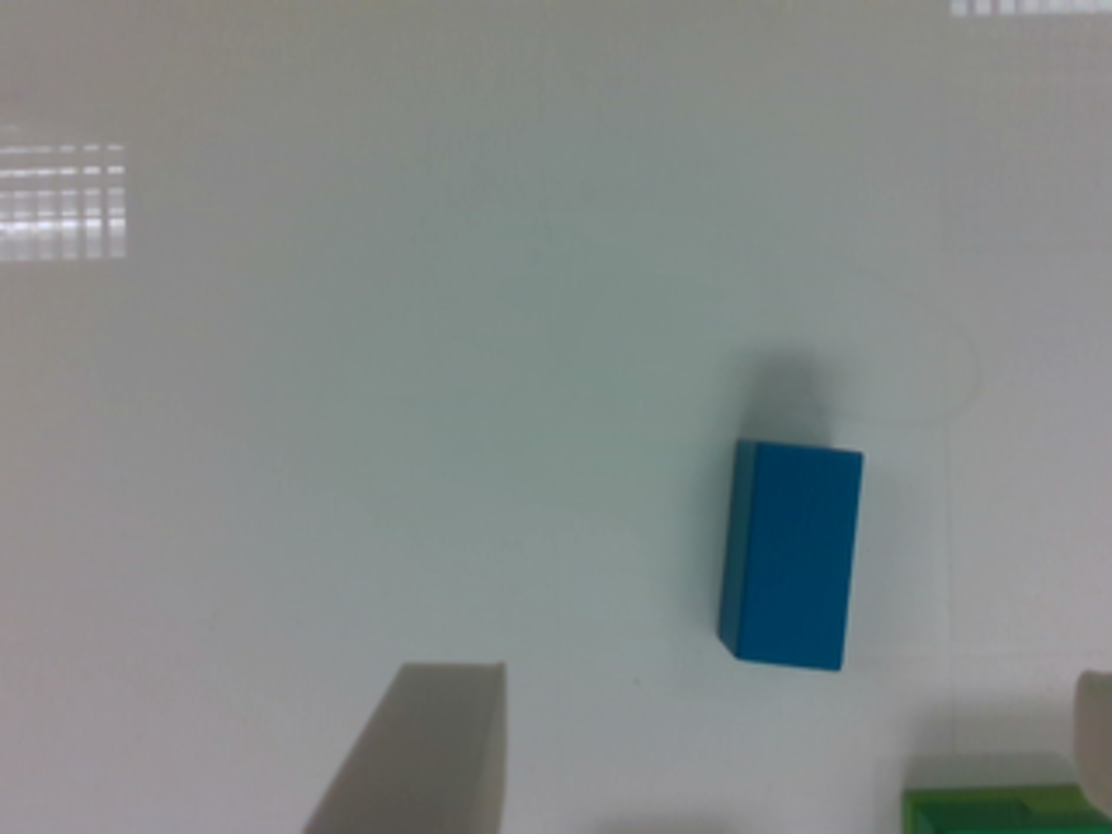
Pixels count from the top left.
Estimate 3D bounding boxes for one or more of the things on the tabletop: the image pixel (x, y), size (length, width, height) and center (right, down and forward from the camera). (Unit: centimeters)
blue rectangular block: [794, 509], [6.0, 3.2, 2.6], [6.5, 3.8, 30.4] cm

